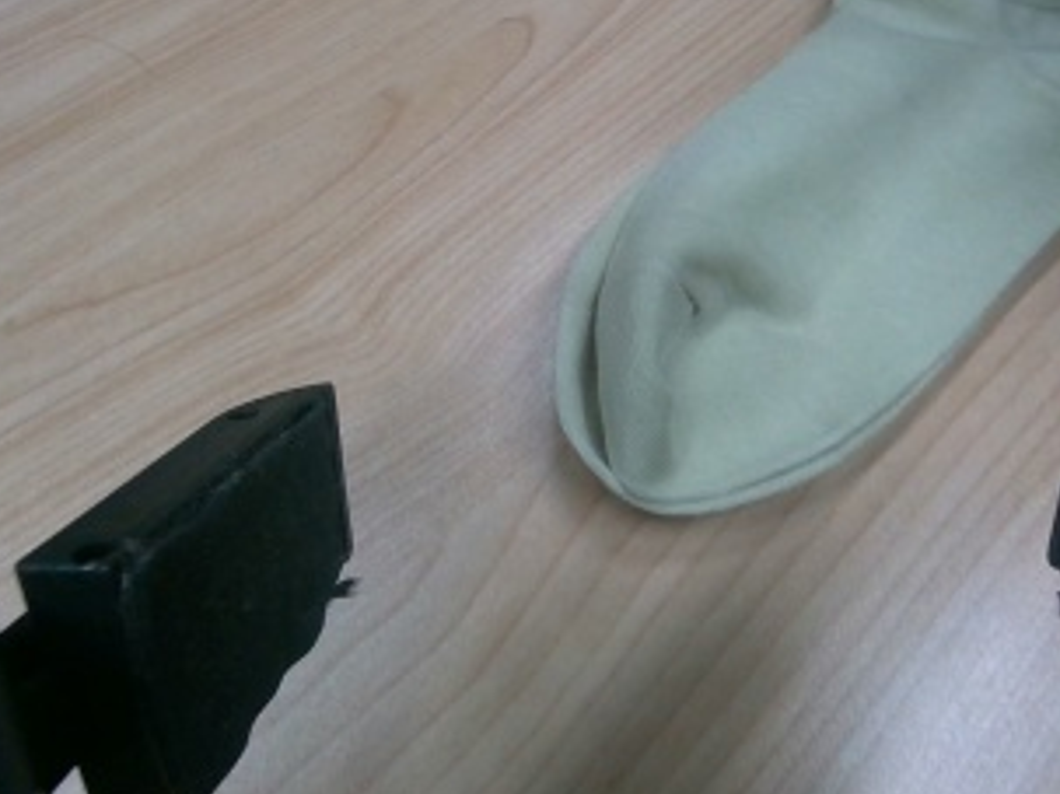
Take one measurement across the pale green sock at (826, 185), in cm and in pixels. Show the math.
Physical size: about 7.5 cm
Edges: (746, 94), (962, 341)
Size in the image = sqrt((962 - 746)^2 + (341 - 94)^2) = 328 px
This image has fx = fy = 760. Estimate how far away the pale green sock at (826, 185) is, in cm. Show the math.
Distance = focal length * physical size / size in the image = 760 * 7.5 / 328 = 17.4 cm
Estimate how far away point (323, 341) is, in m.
0.16
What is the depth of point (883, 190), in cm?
17.4
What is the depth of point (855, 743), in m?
0.13
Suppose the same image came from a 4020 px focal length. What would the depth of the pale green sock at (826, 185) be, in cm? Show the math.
Distance = focal length * physical size / size in the image = 4020 * 7.5 / 328 = 91.9 cm
